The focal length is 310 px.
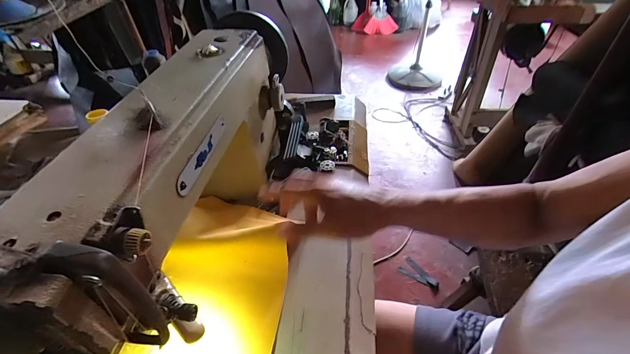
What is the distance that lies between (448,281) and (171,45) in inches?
49.03

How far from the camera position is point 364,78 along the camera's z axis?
2780 mm

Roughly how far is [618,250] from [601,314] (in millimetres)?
54

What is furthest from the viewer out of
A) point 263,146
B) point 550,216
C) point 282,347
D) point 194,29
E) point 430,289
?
point 430,289

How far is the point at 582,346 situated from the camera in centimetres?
24.2

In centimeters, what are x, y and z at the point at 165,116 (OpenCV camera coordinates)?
(-12.8, -5.2, 26.5)

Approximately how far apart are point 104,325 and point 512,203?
426mm

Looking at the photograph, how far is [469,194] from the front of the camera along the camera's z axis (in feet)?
1.270

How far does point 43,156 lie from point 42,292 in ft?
4.605

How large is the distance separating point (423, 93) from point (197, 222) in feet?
7.599

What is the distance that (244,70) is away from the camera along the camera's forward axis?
42.1cm

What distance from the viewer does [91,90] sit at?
113.6 cm

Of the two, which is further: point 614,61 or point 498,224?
point 614,61

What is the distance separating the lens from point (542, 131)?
35.81 inches

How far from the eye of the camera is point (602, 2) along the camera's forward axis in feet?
4.187

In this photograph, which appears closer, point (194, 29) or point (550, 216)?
point (550, 216)

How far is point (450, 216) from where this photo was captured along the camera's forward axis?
366 mm

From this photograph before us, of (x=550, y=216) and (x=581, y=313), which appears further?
(x=550, y=216)

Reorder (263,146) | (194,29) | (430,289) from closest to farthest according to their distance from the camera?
(263,146), (194,29), (430,289)

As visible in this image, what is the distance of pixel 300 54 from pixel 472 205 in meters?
1.152

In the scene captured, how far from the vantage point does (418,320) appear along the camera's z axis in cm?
51.3

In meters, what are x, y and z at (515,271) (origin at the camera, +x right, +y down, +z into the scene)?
(0.454, 0.215, 0.703)

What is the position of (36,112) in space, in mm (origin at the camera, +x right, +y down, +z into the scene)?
(-675, -158, 753)
